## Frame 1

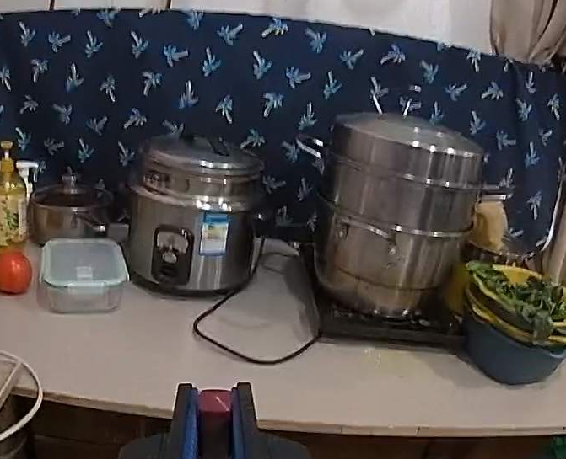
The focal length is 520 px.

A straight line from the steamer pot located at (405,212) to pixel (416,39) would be 48 centimeters long.
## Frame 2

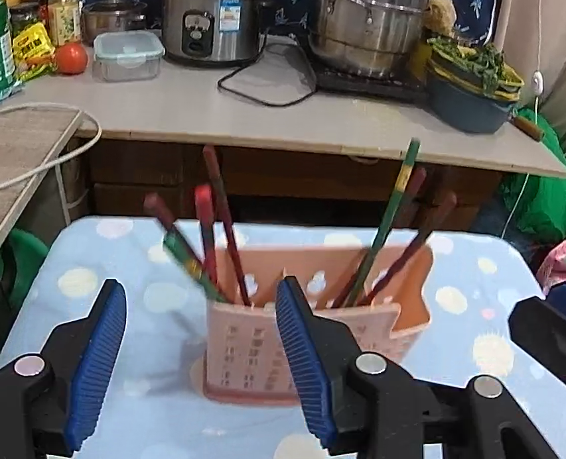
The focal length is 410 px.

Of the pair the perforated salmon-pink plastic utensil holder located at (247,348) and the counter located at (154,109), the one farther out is the counter.
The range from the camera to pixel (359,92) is 86 centimeters.
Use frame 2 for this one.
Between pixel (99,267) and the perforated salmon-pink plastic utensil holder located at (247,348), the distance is 25 centimeters.
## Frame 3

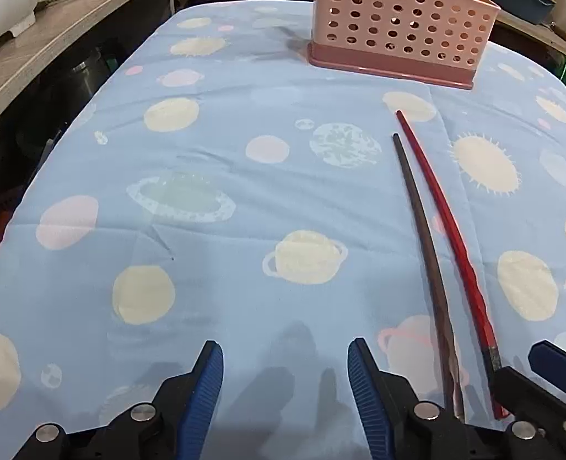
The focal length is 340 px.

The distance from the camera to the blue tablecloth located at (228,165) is 22 centimeters.
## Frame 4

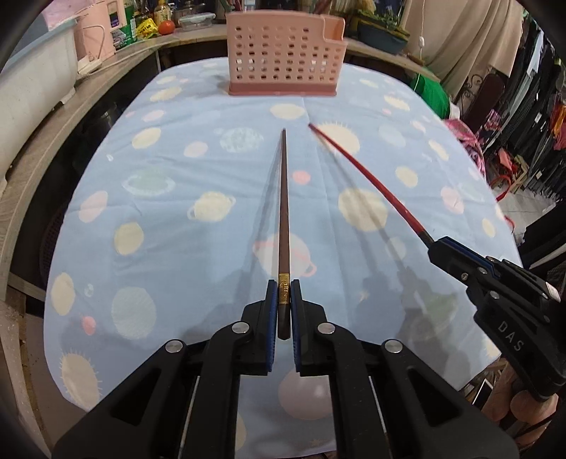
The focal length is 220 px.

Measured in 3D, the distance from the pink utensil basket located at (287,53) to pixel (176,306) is 35 centimeters.
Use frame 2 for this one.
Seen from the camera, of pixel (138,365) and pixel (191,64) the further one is pixel (191,64).
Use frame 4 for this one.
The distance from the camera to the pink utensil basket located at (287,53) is 24 centimeters.
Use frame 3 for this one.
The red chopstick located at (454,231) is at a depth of 19 centimeters.
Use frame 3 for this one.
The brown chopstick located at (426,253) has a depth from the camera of 18 centimeters.
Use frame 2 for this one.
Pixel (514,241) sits 107 centimeters from the camera.
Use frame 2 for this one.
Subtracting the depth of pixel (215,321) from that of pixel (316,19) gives 55 centimeters.
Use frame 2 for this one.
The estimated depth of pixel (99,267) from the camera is 45 centimeters.
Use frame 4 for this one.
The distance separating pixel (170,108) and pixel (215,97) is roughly 8 centimeters.
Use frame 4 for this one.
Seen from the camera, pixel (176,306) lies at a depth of 15 centimeters.
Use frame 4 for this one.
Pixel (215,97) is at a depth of 29 centimeters.
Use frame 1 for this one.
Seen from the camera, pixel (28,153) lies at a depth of 112 centimeters.
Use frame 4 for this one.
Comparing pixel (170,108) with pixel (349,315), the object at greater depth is pixel (170,108).
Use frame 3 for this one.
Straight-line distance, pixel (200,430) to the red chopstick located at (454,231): 18 centimeters.
